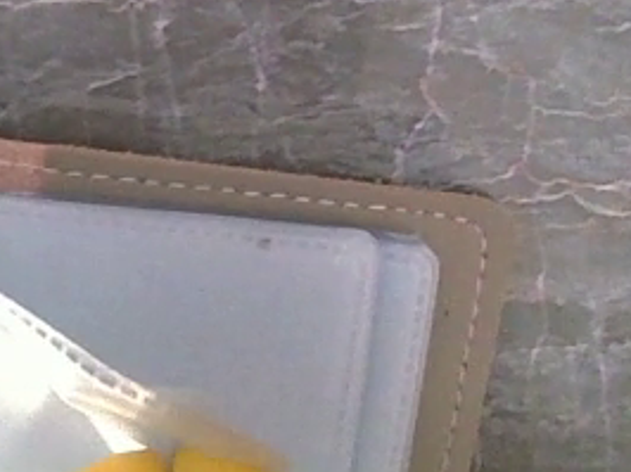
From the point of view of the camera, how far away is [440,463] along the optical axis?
13.0cm

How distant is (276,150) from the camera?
0.117 meters

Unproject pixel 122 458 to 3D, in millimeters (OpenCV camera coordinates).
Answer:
(-18, 21, 88)

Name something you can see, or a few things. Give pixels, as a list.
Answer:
- clear plastic sleeve (190, 297)

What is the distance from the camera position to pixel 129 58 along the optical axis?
0.367ft

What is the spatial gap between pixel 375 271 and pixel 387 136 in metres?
0.017

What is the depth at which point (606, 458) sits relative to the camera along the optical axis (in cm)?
13.2

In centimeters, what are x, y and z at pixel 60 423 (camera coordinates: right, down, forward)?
(-3.3, 2.4, 11.8)

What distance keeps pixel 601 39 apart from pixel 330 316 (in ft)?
0.154

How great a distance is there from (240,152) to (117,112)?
0.054ft

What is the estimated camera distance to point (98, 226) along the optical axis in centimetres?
11.4

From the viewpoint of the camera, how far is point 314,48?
0.113 metres

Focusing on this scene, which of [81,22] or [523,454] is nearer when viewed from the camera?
[81,22]

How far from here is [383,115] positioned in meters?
0.116

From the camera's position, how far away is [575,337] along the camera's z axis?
0.127 meters
